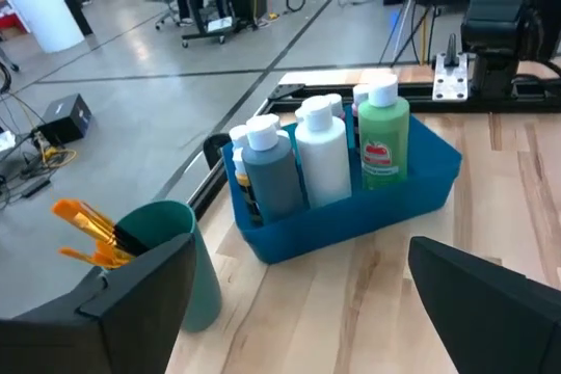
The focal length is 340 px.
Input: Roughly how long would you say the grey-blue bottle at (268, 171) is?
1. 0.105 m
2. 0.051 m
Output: 1. 0.105 m
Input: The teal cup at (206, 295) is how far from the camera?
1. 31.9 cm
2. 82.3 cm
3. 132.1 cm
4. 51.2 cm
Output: 1. 31.9 cm
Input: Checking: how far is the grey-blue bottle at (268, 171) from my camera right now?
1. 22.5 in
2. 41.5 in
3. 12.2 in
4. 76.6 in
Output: 3. 12.2 in
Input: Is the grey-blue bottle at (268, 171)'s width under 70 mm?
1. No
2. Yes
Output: 2. Yes
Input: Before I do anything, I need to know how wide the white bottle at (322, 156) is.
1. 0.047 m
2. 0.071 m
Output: 1. 0.047 m
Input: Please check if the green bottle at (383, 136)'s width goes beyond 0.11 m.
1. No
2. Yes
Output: 1. No
